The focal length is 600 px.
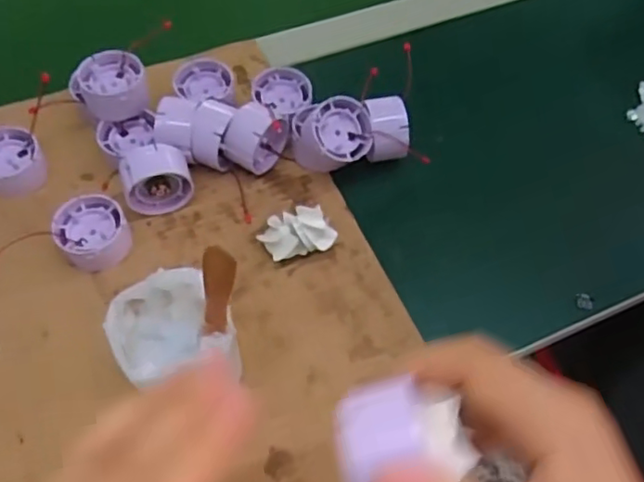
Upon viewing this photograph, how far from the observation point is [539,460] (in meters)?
0.205

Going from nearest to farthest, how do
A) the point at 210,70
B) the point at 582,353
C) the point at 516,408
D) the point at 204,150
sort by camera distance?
the point at 516,408 < the point at 204,150 < the point at 210,70 < the point at 582,353

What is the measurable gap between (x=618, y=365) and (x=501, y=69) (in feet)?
1.076

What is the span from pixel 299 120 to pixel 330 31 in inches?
4.81

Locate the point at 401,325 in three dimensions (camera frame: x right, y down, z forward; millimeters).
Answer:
(52, 56, 397)

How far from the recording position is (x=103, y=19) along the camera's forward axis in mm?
1094

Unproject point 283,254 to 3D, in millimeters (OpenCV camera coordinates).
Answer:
(-26, 9, 411)

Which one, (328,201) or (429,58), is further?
(429,58)

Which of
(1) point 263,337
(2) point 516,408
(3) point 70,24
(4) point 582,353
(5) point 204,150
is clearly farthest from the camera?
(3) point 70,24

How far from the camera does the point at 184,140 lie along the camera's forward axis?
0.427m

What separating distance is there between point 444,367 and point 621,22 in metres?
0.438

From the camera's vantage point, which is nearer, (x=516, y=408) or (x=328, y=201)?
(x=516, y=408)

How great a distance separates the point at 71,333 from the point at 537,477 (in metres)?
0.301

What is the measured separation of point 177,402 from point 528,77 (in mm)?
408

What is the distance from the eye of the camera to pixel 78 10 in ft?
3.433

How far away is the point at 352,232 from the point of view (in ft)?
1.430

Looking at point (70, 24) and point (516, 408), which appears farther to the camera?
point (70, 24)

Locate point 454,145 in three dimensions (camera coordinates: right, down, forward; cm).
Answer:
(10.3, -7.5, 46.9)

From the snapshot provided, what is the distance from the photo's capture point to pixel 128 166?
409 mm

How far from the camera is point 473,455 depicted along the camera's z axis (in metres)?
0.212

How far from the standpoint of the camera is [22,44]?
3.257ft

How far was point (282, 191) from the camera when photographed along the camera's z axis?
0.448m
